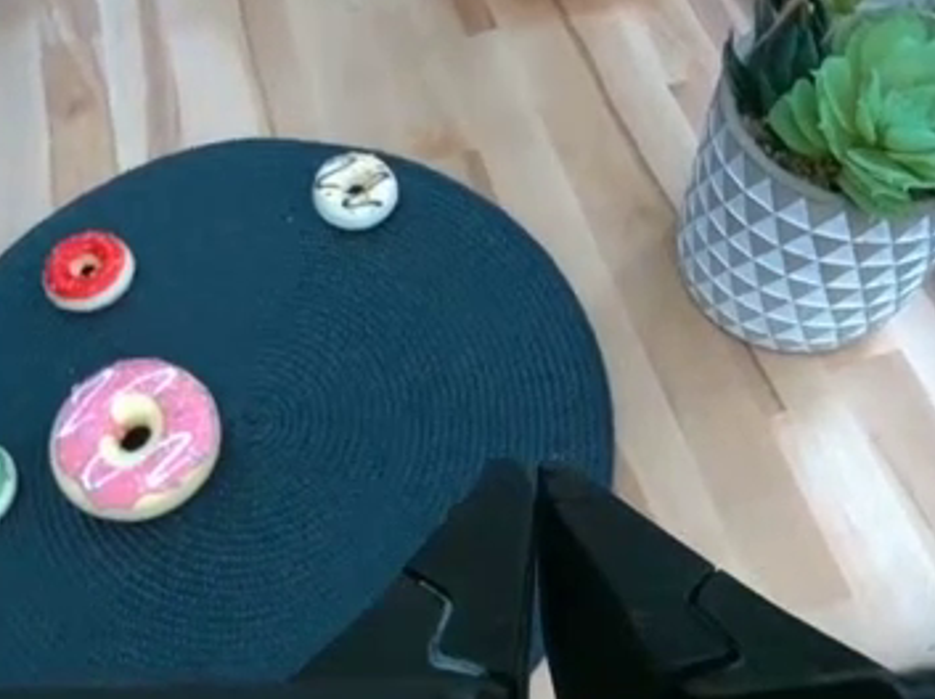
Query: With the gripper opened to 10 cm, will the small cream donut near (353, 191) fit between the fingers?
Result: Yes
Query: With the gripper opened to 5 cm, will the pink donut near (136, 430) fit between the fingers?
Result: No
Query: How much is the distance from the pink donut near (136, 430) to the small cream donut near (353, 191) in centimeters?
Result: Roughly 17.9 cm
